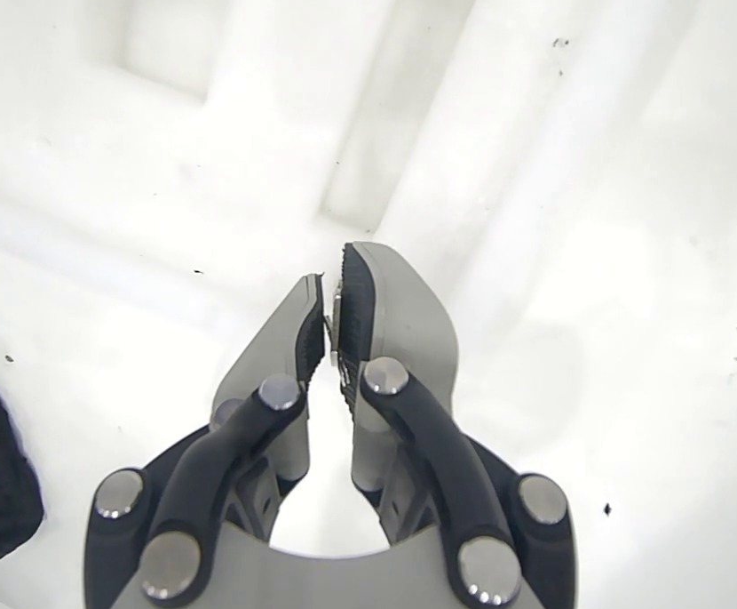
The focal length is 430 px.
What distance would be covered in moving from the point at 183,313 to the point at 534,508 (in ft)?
0.615

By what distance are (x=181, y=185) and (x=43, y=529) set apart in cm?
30.5

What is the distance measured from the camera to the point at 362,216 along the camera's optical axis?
0.500ft

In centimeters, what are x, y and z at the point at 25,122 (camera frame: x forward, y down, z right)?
(15.1, -7.2, -13.8)

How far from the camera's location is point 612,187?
168 millimetres

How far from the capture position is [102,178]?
159 mm

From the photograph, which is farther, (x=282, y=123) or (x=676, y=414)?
(x=676, y=414)

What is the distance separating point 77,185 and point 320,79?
0.110 meters

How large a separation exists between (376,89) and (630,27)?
80mm

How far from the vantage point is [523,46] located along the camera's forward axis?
0.410 feet

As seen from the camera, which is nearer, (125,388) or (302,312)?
(302,312)

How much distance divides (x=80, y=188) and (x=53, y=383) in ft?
0.456

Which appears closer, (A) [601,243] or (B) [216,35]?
(B) [216,35]

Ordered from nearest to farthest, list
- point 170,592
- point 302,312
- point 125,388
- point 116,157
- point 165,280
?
point 170,592 → point 302,312 → point 116,157 → point 165,280 → point 125,388

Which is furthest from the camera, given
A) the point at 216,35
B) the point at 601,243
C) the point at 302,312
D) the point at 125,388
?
the point at 125,388

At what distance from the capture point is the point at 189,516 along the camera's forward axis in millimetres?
65

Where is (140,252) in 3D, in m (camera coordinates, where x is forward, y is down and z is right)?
(0.174, -0.023, -0.099)

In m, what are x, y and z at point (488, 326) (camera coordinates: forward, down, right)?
(0.200, 0.010, 0.054)

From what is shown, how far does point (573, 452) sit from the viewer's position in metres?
0.226

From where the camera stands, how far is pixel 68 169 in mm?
158

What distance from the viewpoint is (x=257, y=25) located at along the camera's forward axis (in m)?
0.129

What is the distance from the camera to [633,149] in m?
0.161

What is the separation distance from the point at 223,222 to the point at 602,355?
180 mm
